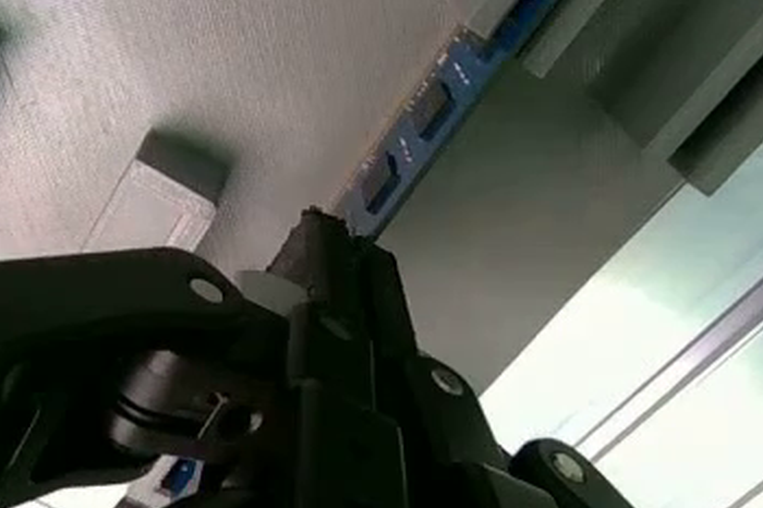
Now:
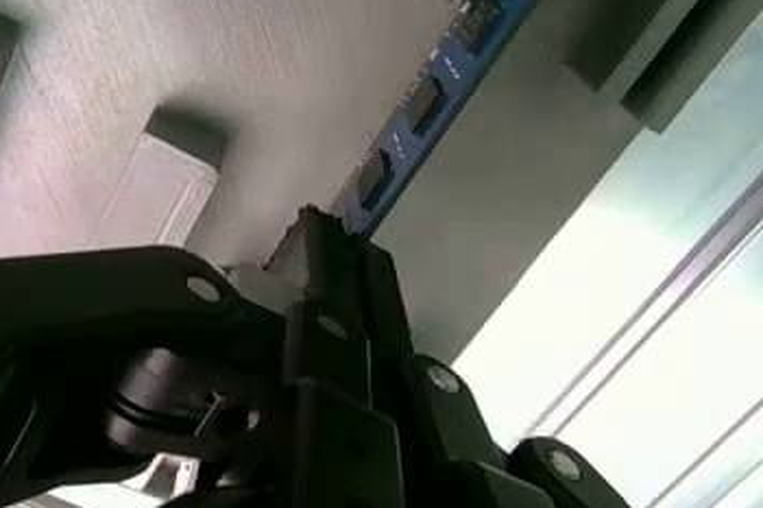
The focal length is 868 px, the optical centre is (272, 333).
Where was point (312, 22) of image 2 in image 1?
[329, 50]
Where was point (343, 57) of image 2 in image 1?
[360, 90]
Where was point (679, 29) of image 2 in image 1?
[736, 86]
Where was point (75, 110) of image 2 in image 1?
[59, 129]
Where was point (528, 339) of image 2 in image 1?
[536, 399]
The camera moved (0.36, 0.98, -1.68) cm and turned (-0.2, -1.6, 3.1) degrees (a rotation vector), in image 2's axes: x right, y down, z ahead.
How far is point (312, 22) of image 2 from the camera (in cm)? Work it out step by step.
Same point in image 1: (329, 50)
Lens distortion: small
Corrected for the turn = (329, 50) rotated by (0.2, 1.6, -3.1) degrees = (338, 43)
Disparity in x = 338 - 312 = 26 px
Pixels from centre = 338 - 272 = 66 px
Depth = (focal length * move right - pixels from centre * move ahead) / disparity = (868 * 0.36 - 66 * (-1.68)) / 26 = (312.48 - (-110.88)) / 26 = 423.36 / 26 = 16.3 cm
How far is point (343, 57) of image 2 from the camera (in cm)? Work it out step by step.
Same point in image 1: (360, 90)
Lens distortion: small
Corrected for the turn = (360, 90) rotated by (0.2, 1.6, -3.1) degrees = (371, 81)
Disparity in x = 371 - 343 = 28 px
Pixels from centre = 371 - 272 = 99 px
Depth = (focal length * move right - pixels from centre * move ahead) / disparity = (868 * 0.36 - 99 * (-1.68)) / 28 = (312.48 - (-166.32)) / 28 = 478.8 / 28 = 17.1 cm
